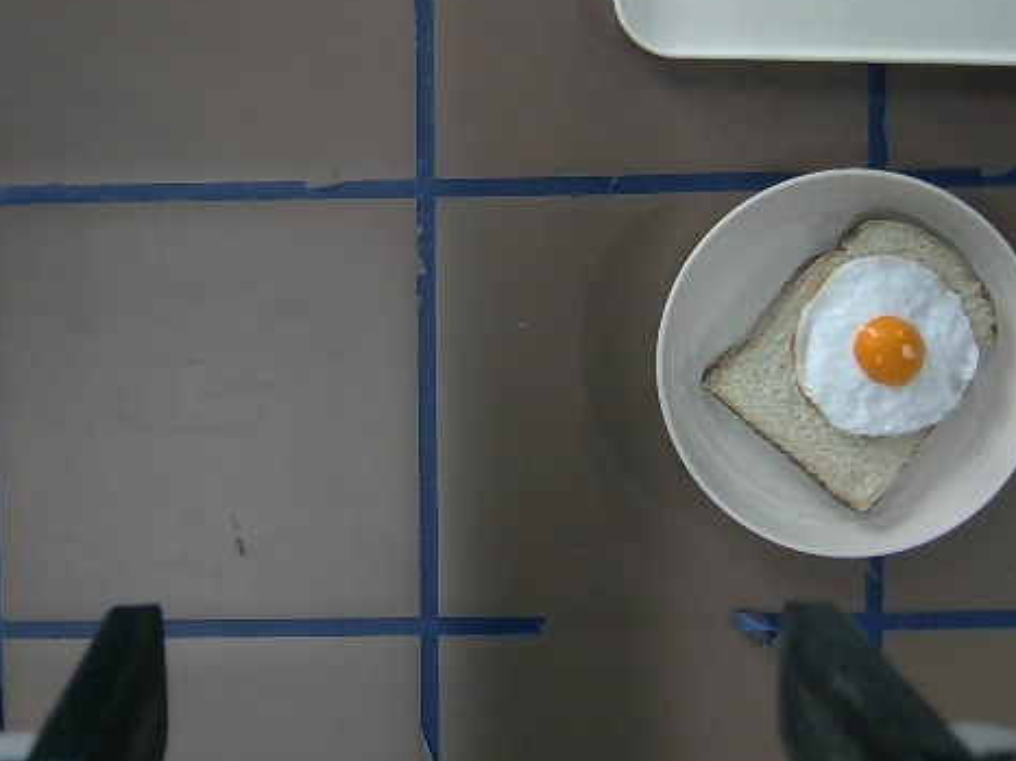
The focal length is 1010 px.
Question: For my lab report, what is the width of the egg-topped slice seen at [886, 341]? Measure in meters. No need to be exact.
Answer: Around 0.09 meters across.

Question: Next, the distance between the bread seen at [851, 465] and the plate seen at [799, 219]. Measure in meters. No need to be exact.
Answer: Roughly 0.13 meters.

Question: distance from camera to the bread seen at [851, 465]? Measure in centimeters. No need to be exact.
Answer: It's roughly 52 centimeters from the lens.

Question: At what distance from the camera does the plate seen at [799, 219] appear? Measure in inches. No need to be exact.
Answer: It's about 21 inches away.

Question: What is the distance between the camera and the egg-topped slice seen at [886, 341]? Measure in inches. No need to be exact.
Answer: I'd say 20 inches.

